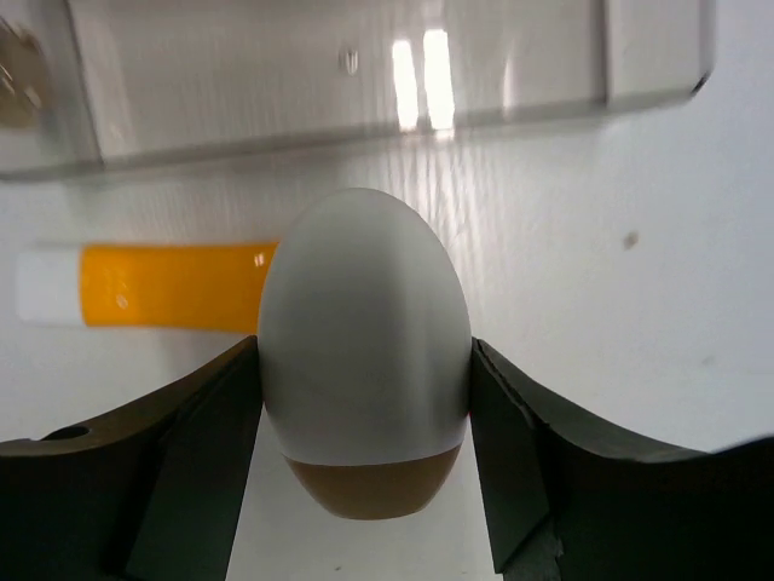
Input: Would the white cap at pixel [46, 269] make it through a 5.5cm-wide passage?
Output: Yes.
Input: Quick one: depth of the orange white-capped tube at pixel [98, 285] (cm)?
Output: About 19.2cm from the camera.
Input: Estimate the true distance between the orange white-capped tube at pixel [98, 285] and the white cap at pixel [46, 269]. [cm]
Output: I get 2.4cm.
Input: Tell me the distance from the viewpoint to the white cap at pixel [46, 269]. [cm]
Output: I'd estimate 19.4cm.
